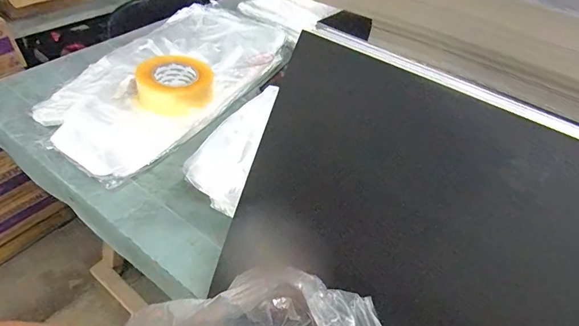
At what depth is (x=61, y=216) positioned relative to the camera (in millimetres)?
1439

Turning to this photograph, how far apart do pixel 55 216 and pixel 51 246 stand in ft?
0.412

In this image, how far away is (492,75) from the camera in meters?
0.478

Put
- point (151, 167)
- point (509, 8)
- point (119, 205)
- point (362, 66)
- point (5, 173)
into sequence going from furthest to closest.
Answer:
1. point (5, 173)
2. point (151, 167)
3. point (119, 205)
4. point (509, 8)
5. point (362, 66)

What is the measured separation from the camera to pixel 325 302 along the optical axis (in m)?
0.254

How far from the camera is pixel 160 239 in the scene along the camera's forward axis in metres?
0.493

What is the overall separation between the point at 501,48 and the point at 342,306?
0.392 meters

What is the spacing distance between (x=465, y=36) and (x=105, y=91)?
58.6 centimetres

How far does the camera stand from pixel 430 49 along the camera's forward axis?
0.524m

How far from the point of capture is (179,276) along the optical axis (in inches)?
18.29

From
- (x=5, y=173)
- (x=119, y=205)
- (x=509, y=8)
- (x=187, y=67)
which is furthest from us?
(x=5, y=173)

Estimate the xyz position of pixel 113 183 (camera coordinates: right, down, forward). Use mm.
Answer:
(-255, 29, 527)

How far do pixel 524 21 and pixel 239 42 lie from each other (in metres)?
0.595

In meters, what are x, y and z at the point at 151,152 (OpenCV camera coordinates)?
(-0.220, -0.017, 0.582)

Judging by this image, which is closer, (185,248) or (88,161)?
(185,248)

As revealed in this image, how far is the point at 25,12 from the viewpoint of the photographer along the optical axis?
3.939 feet

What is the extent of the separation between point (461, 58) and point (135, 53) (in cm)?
62.3

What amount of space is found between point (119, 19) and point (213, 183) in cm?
114.3

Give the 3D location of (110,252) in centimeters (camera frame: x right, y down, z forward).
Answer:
(-56.5, 28.2, 115.2)

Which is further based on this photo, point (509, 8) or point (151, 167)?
point (151, 167)

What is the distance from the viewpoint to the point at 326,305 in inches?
9.93

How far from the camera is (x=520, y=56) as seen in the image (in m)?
0.447

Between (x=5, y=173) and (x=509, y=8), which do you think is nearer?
(x=509, y=8)
